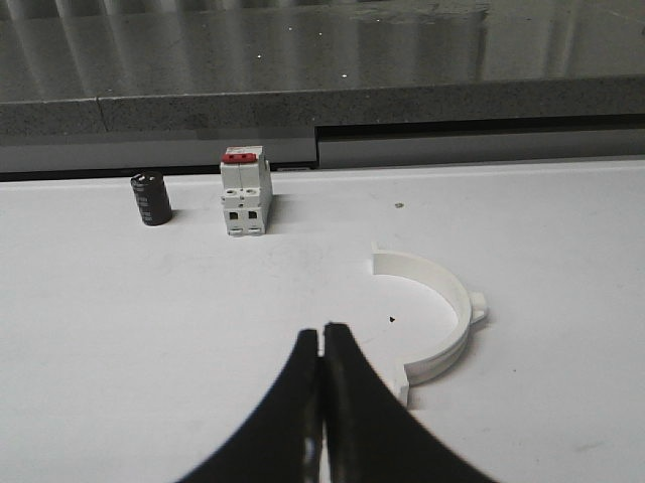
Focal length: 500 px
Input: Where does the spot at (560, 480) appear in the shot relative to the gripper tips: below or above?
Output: below
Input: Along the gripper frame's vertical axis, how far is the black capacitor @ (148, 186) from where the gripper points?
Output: down: 0.055 meters
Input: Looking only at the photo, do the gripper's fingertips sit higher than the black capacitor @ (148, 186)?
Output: no
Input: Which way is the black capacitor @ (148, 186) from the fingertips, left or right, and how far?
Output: left: 0.166 meters
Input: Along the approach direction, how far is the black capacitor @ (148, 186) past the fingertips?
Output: approx. 0.354 meters
